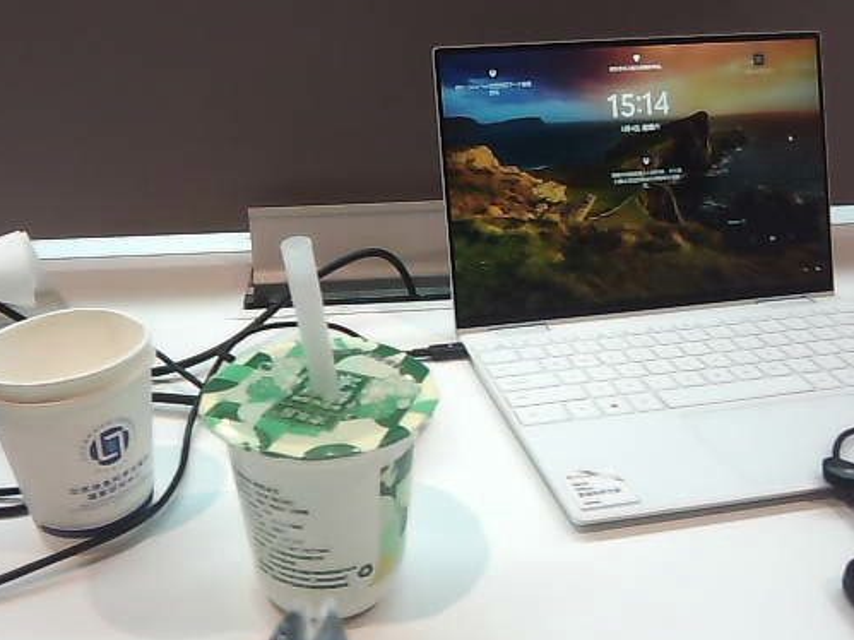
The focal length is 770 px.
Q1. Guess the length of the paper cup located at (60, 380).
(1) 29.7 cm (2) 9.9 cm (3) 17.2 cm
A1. 2

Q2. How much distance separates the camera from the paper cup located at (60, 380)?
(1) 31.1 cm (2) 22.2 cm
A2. 1

